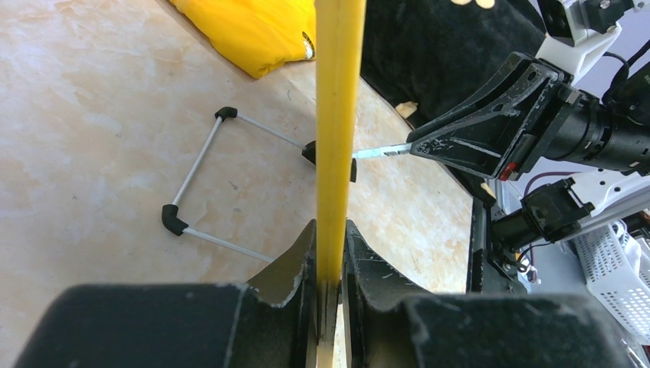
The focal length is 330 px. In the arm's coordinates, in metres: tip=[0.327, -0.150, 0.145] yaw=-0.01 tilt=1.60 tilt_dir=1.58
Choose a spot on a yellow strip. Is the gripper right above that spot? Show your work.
Yellow strip: pixel (335, 111)
Spot straight below the gripper: (223, 320)
Gap right in the image ≈ -0.047 m (measured in the arm's xy plane; from this camera angle, the point appears right of the landing spot)
Gap up in the image ≈ -0.034 m (measured in the arm's xy plane; from this camera angle, the point appears above the landing spot)
Image right, in the arm's axes = (cos(yaw), sin(yaw)) = (cos(-0.01), sin(-0.01)) = (1.000, -0.010)
Image up, in the arm's axes = (-sin(yaw), cos(yaw)) = (0.010, 1.000)
Move = gap right * image right + gap up * image up = -0.047 * (1.000, -0.010) + (-0.034) * (0.010, 1.000) = (-0.047, -0.034) m
New position = tip + move = (0.327, -0.150) + (-0.047, -0.034) = (0.280, -0.184) m
Length of the move = sqrt((-0.047)^2 + (-0.034)^2) = 0.058 m
Lined up (within 0.02 m)? 0.058 >= 0.02, so no
